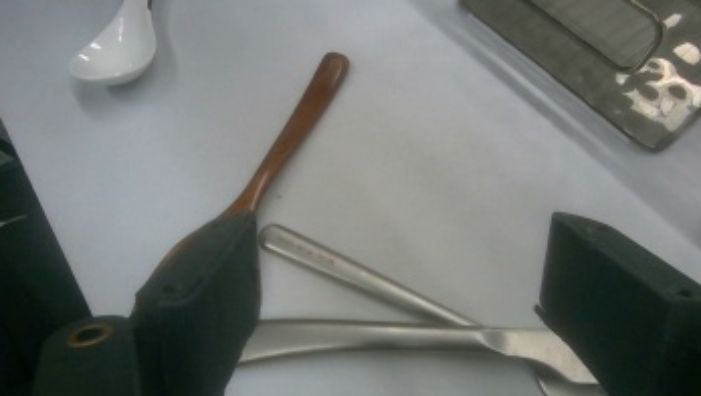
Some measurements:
### How far is the surface at (186, 295) from where the picture was taken, in mm? Return JSON.
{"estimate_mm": 68}

### How far is the surface at (675, 45) from where the picture was taken, in mm? Return JSON.
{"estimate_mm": 181}

### How far is the surface at (114, 354) from where the picture was taken, in mm? Return JSON.
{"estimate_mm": 61}

### How far is the surface at (150, 81) from where the picture was taken, in mm? Return JSON.
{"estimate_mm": 253}

### How far is the surface at (407, 116) from where the picture was taken, in mm? Return JSON.
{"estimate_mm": 239}

### How far is the surface at (102, 233) from where the picture was taken, in mm? Return JSON.
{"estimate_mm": 211}

